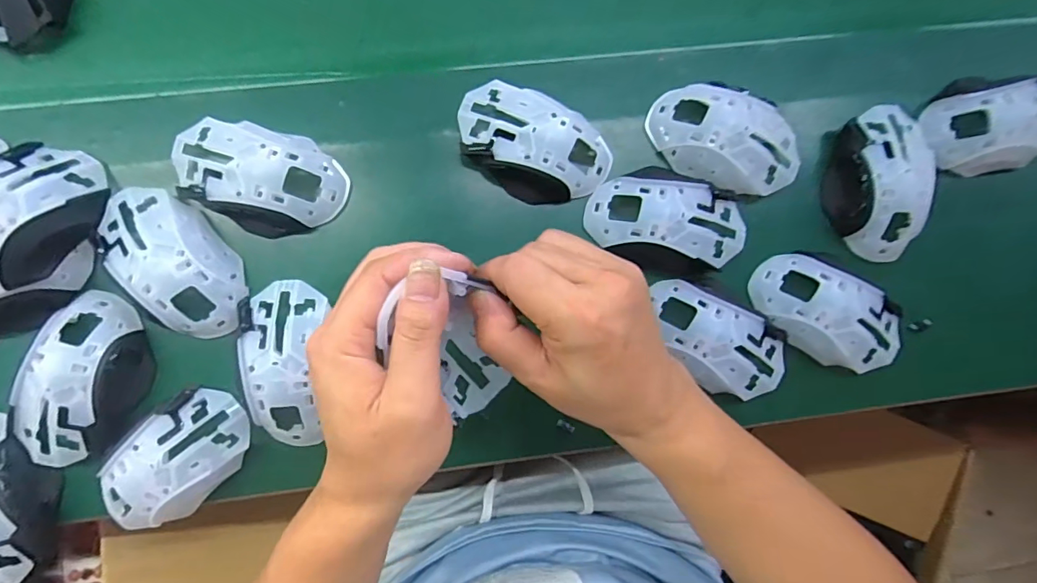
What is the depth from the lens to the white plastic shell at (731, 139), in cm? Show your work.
Edges: (649, 110), (800, 166)
Actual size parallel to the image plane ≈ 12.4 cm
Apparent size = √((800 − 649)² + (166 − 110)²) = 161 px
Focal length ≈ 490 px
Depth = focal length × actual size / apparent size = 490 × 12.4 / 161 = 37.7 cm
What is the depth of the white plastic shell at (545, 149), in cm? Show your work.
Edges: (462, 98), (606, 178)
Actual size parallel to the image plane ≈ 12.2 cm
Apparent size = √((606 − 462)² + (178 − 98)²) = 165 px
Depth = focal length × actual size / apparent size = 490 × 12.2 / 165 = 36.2 cm
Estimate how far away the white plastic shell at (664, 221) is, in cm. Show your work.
Edges: (589, 196), (743, 248)
Actual size parallel to the image plane ≈ 12.0 cm
Apparent size = √((743 − 589)² + (248 − 196)²) = 163 px
Depth = focal length × actual size / apparent size = 490 × 12.0 / 163 = 36.1 cm
